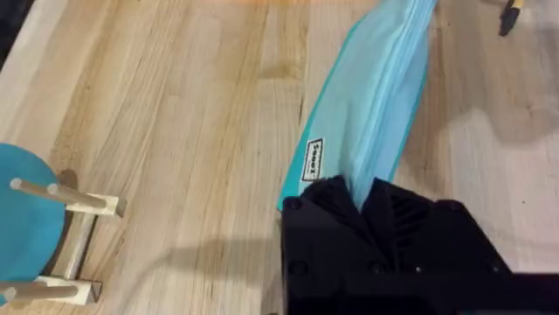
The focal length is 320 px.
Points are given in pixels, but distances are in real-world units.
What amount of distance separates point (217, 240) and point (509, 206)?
9.65 inches

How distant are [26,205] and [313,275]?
23.6cm

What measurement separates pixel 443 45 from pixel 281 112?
178mm

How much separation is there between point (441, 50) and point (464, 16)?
5.3cm

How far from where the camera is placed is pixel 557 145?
28.1 centimetres

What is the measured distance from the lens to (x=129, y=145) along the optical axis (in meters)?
0.297

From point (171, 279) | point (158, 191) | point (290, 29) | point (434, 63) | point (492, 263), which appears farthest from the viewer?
point (290, 29)

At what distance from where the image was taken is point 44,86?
1.060ft

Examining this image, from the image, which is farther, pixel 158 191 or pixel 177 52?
pixel 177 52

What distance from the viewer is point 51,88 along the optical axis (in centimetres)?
32.2

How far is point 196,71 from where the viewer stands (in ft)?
1.056

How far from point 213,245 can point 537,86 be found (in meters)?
0.334

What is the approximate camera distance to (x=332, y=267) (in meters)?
0.102

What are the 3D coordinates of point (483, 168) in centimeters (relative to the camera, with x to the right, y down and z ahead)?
(17.9, 0.7, 27.6)

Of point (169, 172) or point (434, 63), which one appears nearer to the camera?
point (169, 172)

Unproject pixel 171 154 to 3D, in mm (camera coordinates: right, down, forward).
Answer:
(-97, -6, 292)

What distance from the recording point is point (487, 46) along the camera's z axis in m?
0.319

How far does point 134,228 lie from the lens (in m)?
0.270

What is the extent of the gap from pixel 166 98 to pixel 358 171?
226mm

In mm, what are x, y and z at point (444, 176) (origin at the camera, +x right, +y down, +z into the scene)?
(145, 13, 275)

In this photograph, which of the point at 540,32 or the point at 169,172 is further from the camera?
the point at 540,32

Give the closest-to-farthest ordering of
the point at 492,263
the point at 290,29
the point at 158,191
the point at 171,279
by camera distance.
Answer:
1. the point at 492,263
2. the point at 171,279
3. the point at 158,191
4. the point at 290,29

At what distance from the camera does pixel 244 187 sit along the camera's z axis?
27.9cm
